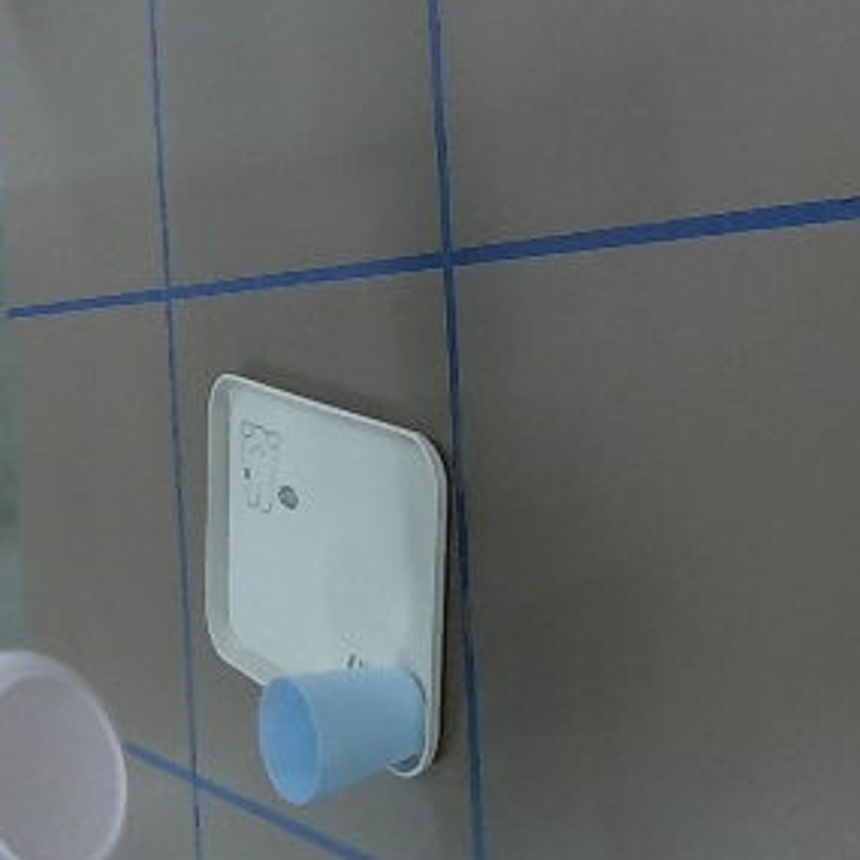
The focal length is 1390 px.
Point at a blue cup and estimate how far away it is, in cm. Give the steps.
Pixel: (339, 728)
Opposite edges: (260, 745), (424, 724)
Span in the image = sqrt((424 - 260)^2 + (745 - 724)^2) = 165 px
Actual span: about 10.2 cm
Distance from the camera = focal length * actual span / span in the image = 1390 * 10.2 / 165 = 85.9 cm
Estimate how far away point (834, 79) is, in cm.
61.3
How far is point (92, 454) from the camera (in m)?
1.290
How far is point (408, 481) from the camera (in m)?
0.883
